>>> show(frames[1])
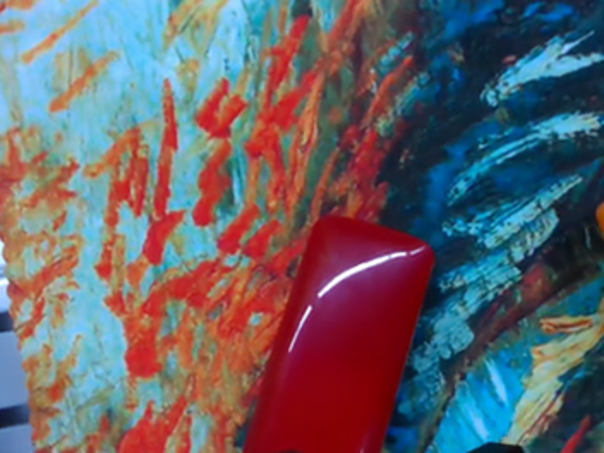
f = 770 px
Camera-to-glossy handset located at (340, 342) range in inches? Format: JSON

{"value_in": 10.9}

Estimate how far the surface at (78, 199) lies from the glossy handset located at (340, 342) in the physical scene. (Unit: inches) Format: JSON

{"value_in": 5.3}

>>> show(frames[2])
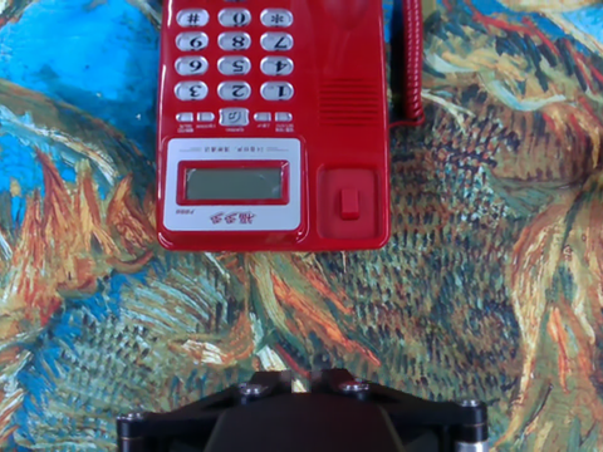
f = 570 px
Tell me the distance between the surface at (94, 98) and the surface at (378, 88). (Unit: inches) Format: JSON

{"value_in": 8.6}

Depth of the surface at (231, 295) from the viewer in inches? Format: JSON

{"value_in": 17.6}

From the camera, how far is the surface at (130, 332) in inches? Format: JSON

{"value_in": 17.5}

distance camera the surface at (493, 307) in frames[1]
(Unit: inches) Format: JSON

{"value_in": 11.6}

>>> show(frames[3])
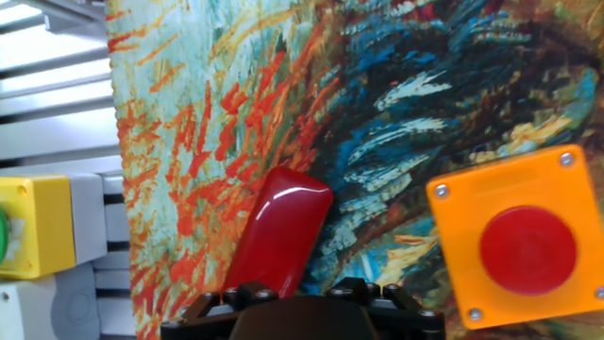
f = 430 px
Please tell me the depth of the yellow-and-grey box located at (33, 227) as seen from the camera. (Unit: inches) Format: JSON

{"value_in": 11.6}

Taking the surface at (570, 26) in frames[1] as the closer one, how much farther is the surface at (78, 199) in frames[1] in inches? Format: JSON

{"value_in": 1.9}

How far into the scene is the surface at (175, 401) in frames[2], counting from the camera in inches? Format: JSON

{"value_in": 17.5}

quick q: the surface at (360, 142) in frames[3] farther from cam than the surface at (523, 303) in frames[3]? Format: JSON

{"value": true}

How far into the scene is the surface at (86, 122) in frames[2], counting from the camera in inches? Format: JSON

{"value_in": 17.5}

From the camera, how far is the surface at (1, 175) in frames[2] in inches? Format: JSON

{"value_in": 17.5}

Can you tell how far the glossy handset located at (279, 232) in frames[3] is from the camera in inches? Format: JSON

{"value_in": 11.0}

